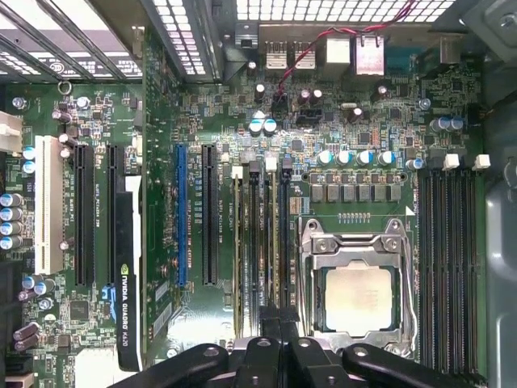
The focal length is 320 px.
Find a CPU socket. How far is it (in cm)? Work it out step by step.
Pixel: (356, 290)
Endpoints: (299, 288), (412, 287)
Apparent span = √((412 - 299)² + (288 - 287)²) = 113 px
Real span ≈ 7.5 cm
Distance = focal length × real span / apparent span = 320 × 7.5 / 113 = 21.2 cm
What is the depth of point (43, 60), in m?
0.18
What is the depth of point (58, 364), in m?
0.21
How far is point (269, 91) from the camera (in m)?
0.21
